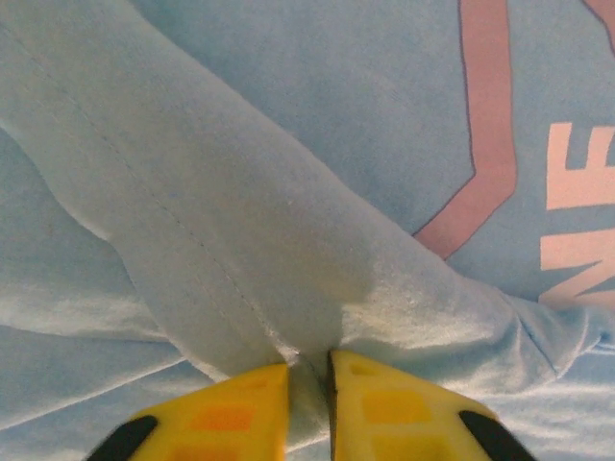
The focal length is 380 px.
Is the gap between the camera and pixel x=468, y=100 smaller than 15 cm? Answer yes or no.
Yes
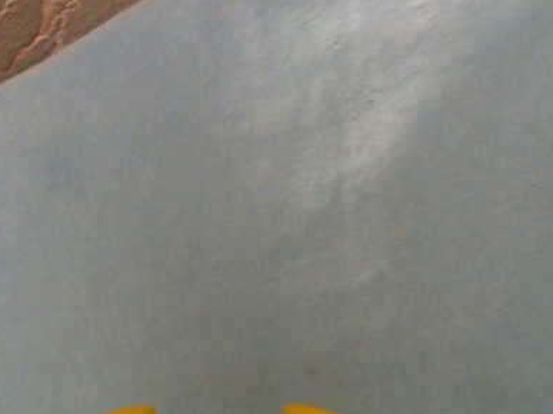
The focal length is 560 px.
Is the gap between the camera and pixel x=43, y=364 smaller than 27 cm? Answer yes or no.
Yes
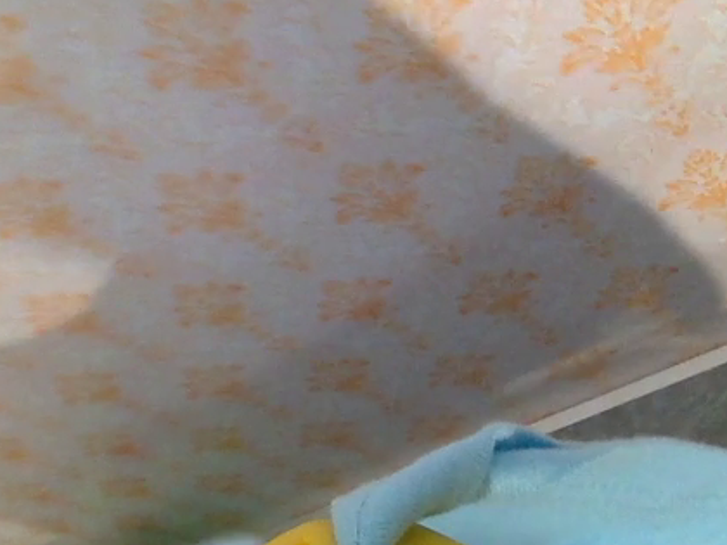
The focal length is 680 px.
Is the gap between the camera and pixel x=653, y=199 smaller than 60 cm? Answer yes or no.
Yes
